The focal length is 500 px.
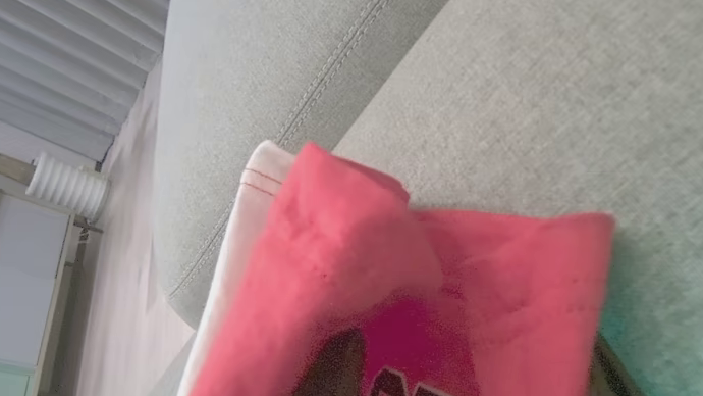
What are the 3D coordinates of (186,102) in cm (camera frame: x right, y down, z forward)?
(-16.0, -9.1, 57.5)

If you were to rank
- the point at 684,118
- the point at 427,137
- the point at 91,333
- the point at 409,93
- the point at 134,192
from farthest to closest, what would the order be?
the point at 134,192, the point at 91,333, the point at 409,93, the point at 427,137, the point at 684,118

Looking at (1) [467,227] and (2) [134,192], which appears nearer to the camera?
(1) [467,227]

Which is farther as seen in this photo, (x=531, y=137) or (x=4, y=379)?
(x=4, y=379)

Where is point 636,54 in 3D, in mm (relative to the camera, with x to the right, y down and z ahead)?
(66, -34, 114)

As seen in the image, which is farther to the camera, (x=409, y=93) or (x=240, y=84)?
(x=240, y=84)

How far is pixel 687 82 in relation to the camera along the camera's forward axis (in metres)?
0.10

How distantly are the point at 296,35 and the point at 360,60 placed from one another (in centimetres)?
6.1

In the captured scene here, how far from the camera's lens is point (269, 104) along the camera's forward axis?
440 mm

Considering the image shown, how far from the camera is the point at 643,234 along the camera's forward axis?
0.300 feet

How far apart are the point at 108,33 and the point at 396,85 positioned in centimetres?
378.2

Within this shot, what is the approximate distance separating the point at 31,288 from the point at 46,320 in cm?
18.4

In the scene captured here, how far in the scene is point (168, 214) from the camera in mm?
539

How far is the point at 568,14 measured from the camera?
142 millimetres

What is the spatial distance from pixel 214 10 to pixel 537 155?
1.754 ft

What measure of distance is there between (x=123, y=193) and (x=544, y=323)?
10.380 feet

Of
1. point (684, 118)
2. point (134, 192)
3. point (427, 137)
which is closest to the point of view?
point (684, 118)

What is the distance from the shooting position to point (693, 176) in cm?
8.9

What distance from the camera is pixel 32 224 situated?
285.8 centimetres

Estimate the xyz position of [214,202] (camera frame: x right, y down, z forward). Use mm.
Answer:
(-117, 7, 480)

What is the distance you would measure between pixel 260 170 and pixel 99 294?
2.71 metres

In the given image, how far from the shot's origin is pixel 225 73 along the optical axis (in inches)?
19.76

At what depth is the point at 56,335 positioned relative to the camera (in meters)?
2.63
